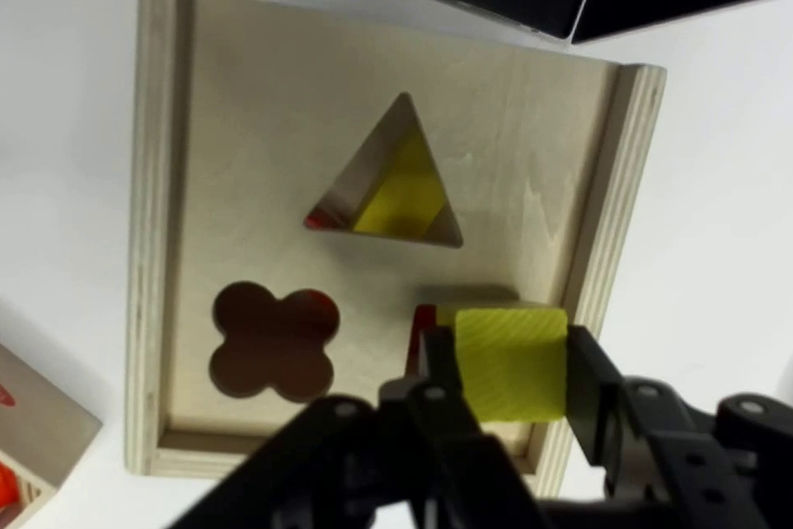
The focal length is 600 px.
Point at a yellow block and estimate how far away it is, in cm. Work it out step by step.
Location: (510, 341)
Endpoints: (511, 309), (511, 421)
Size in the image = 421 − 309 = 112 px
Real size ≈ 3.0 cm
Depth = focal length × real size ÷ size in the image = 600 × 3.0 ÷ 112 = 16.1 cm
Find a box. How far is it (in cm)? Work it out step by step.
Location: (273, 81)
Endpoints: (131, 235), (620, 252)
Size in the image = √((620 − 131)² + (252 − 235)²) = 489 px
Real size ≈ 14.2 cm
Depth = focal length × real size ÷ size in the image = 600 × 14.2 ÷ 489 = 17.4 cm
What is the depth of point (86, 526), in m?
0.353
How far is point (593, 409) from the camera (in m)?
0.137
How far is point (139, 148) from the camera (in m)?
0.158
